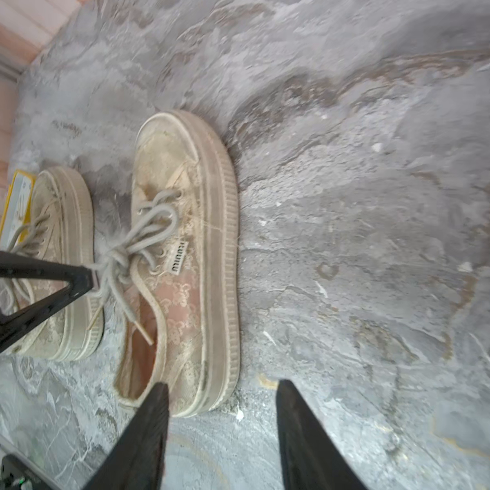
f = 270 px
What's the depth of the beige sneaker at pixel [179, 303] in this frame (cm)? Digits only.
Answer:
20.0
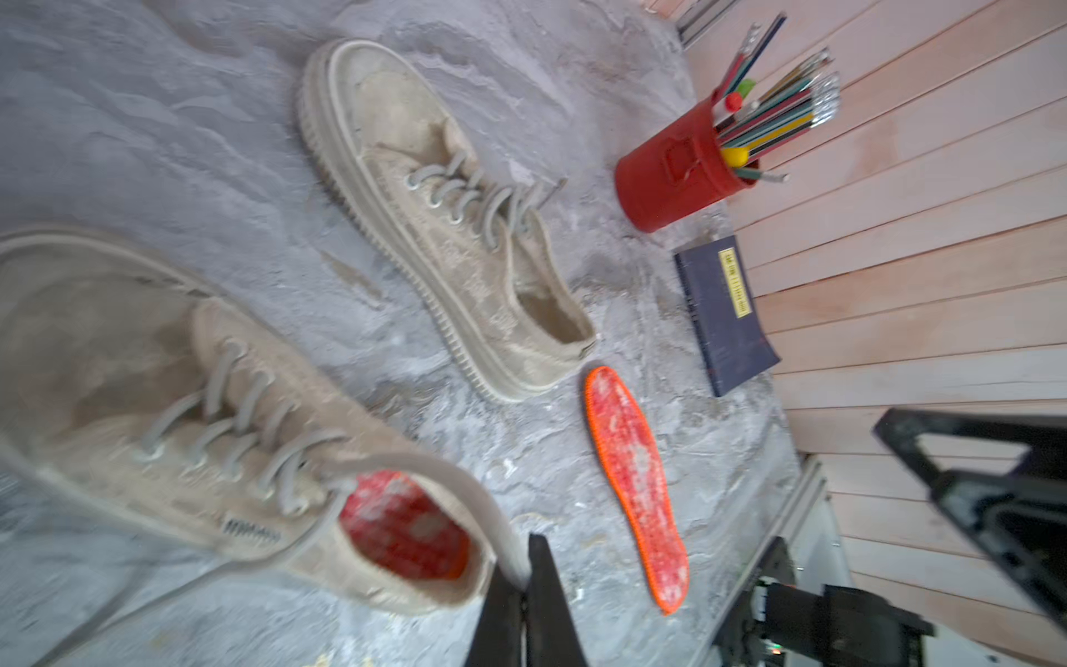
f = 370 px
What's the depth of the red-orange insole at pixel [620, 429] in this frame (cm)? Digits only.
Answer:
35.8
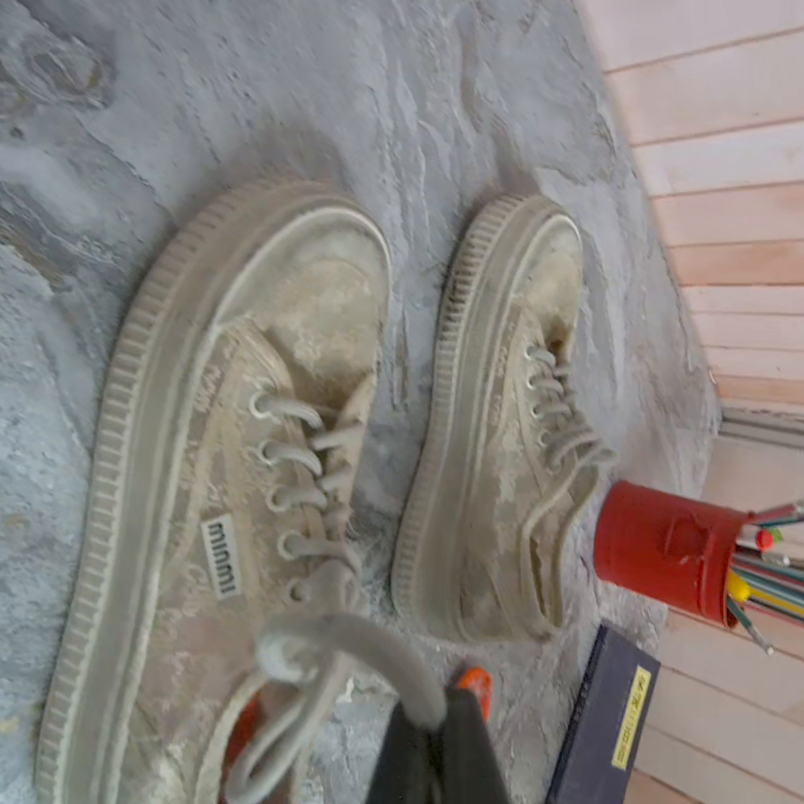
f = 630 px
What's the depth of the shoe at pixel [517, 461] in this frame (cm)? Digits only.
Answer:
33.9
